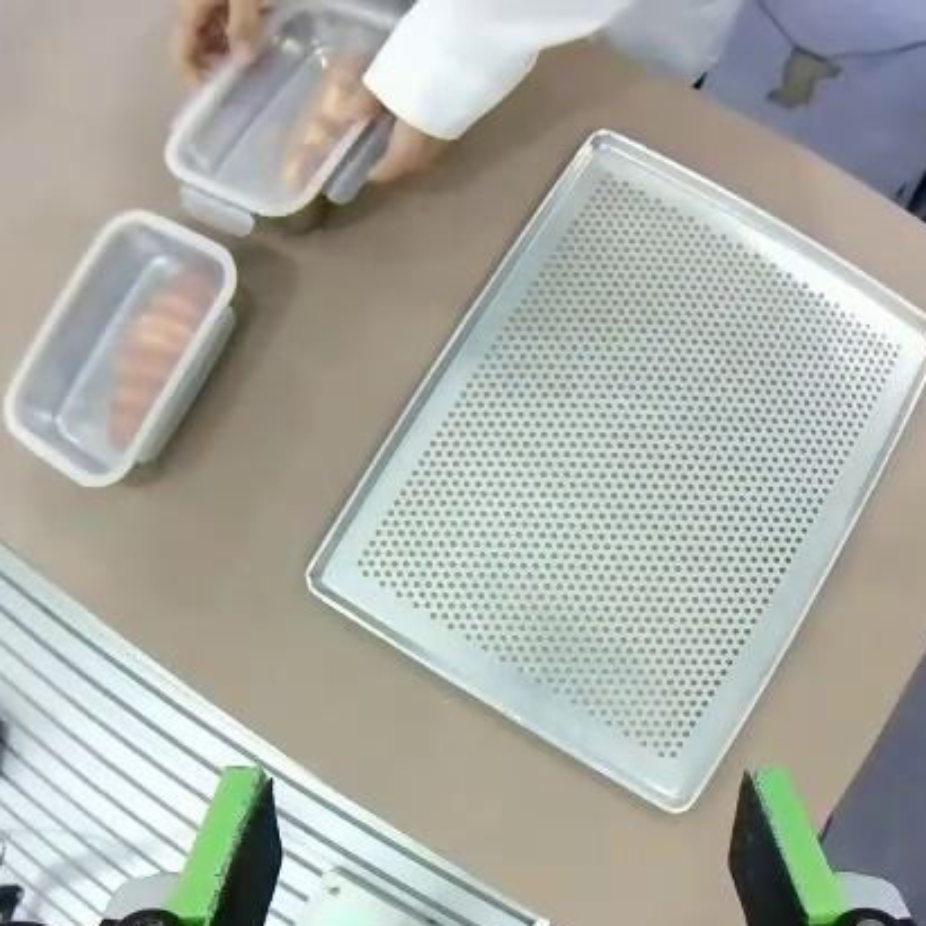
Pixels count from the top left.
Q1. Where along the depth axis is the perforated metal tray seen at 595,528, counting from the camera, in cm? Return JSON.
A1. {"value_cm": 55.1}

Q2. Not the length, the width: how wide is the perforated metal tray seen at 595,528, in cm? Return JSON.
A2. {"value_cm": 31.0}

